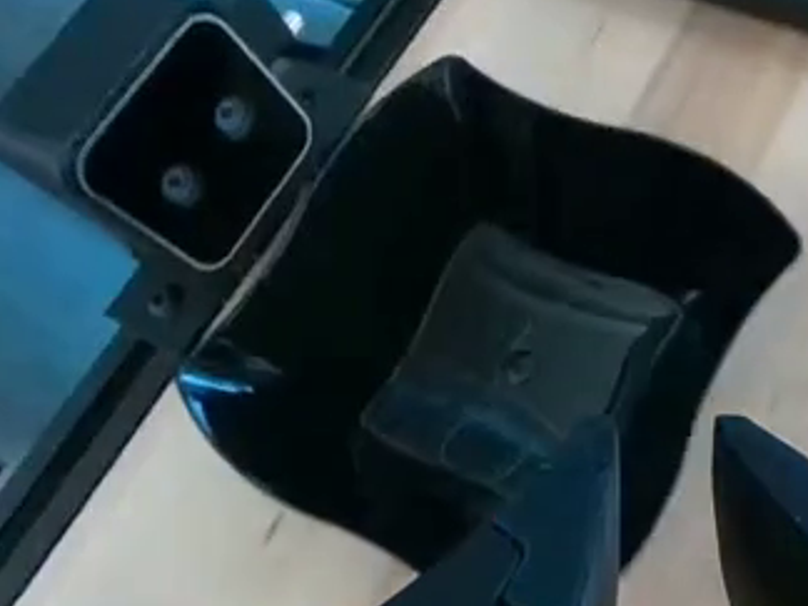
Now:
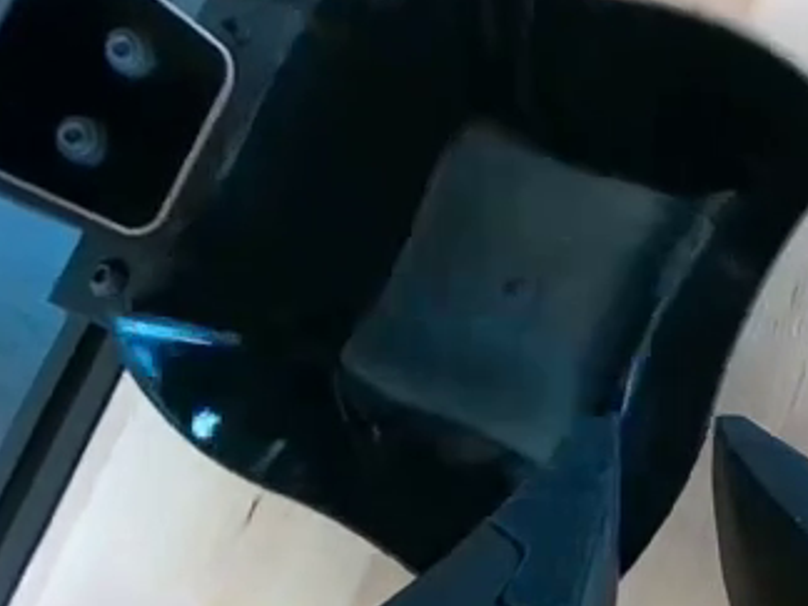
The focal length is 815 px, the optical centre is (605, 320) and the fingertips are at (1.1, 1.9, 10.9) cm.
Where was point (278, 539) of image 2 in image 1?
[299, 553]
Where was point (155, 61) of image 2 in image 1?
[252, 124]
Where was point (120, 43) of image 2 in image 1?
[228, 108]
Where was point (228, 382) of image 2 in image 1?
[266, 408]
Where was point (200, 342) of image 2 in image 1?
[250, 368]
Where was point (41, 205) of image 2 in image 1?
[136, 237]
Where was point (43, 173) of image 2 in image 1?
[145, 210]
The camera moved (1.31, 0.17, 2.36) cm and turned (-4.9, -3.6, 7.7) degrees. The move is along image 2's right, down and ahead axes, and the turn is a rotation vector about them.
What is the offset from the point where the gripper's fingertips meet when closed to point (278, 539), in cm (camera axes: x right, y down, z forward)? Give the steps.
Match in image 1: (299, 553)
Lens distortion: small
Corrected for the turn = (299, 553) rotated by (4.9, 3.6, -7.7) degrees = (390, 509)
Disparity in x = 390 - 278 = 112 px
Pixels from centre = 390 - 605 = -215 px
Depth = (focal length × move right - pixels from centre × move ahead) / disparity = (815 × 1.31 - (-215) × 2.36) / 112 = (1067.65 - (-507.4)) / 112 = 1575.05 / 112 = 14.1 cm
Right of the camera = (x - centre x) × depth / focal length = (278 - 605) × 14.1 / 815 = -5.7 cm
Down from the camera = (y - centre y) × depth / focal length = (539 - 320) × 14.1 / 815 = 3.8 cm
Offset = (right, down, depth) - fingertips = (-5.7, 3.8, 14.1) - (1.1, 1.9, 10.9) = (-6.8, 1.9, 3.2) cm
If I closed now, would that point be between the fingertips? no
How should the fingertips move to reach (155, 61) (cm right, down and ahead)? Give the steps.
Match in image 1: (252, 124)
Lens distortion: small
Corrected for the turn = (252, 124) rotated by (4.9, 3.6, -7.7) degrees = (277, 101)
Disparity in x = 277 - 155 = 122 px
Pixels from centre = 277 - 605 = -328 px
Depth = (focal length × move right - pixels from centre × move ahead) / disparity = (815 × 1.31 - (-328) × 2.36) / 122 = (1067.65 - (-774.08)) / 122 = 1841.73 / 122 = 15.1 cm
Right of the camera = (x - centre x) × depth / focal length = (155 - 605) × 15.1 / 815 = -8.3 cm
Down from the camera = (y - centre y) × depth / focal length = (61 - 320) × 15.1 / 815 = -4.8 cm
Offset = (right, down, depth) - fingertips = (-8.3, -4.8, 15.1) - (1.1, 1.9, 10.9) = (-9.4, -6.7, 4.2) cm
If I closed now, would that point be between the fingertips? no
